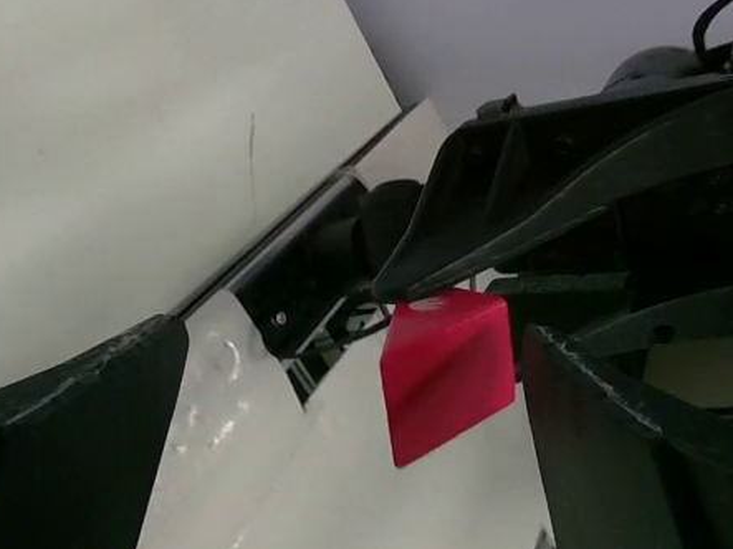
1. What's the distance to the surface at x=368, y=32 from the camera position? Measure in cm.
74.8 centimetres
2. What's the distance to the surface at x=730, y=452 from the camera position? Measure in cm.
7.4 centimetres
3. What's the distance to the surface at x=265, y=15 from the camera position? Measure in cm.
60.4 centimetres
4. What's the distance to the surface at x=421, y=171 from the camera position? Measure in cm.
73.7 centimetres
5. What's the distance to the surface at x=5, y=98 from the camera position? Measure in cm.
41.0 centimetres
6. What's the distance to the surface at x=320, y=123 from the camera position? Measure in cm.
63.7 centimetres
